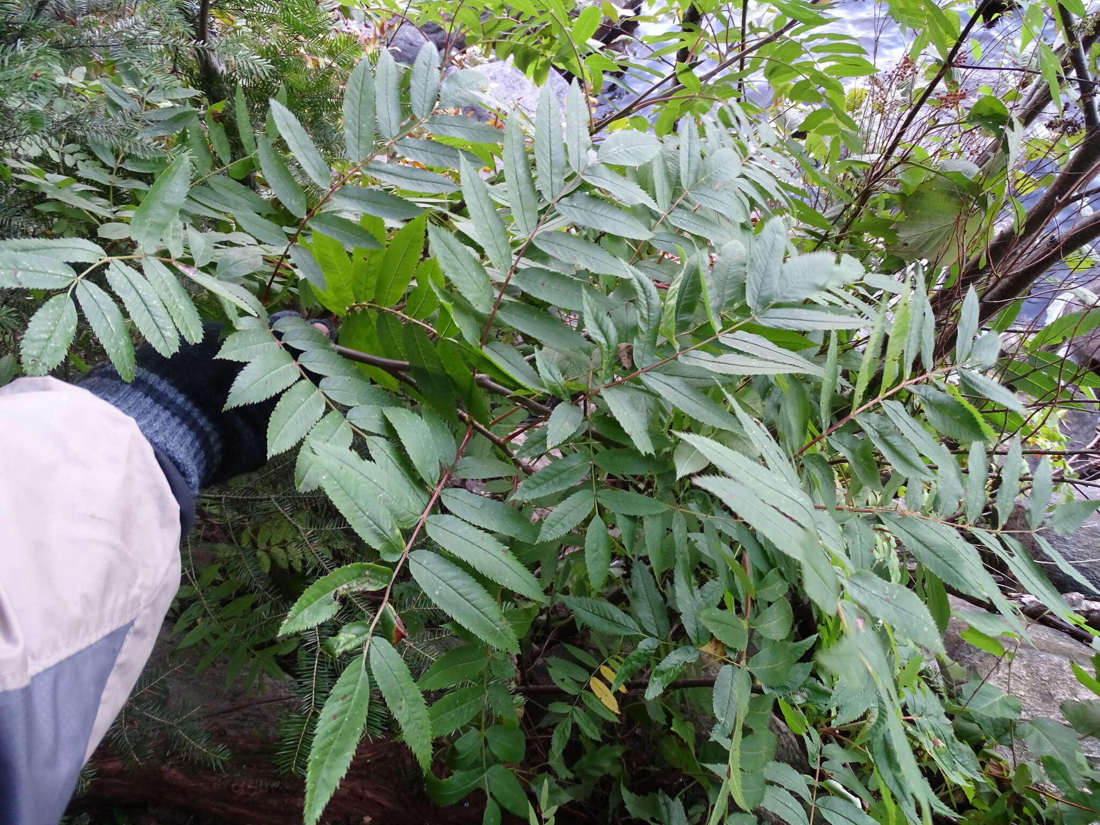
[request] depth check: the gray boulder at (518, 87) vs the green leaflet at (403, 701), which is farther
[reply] The gray boulder
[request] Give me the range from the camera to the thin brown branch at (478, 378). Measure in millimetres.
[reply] 440mm
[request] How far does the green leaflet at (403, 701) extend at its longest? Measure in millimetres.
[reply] 63mm
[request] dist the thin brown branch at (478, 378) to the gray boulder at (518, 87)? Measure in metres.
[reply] 1.751m
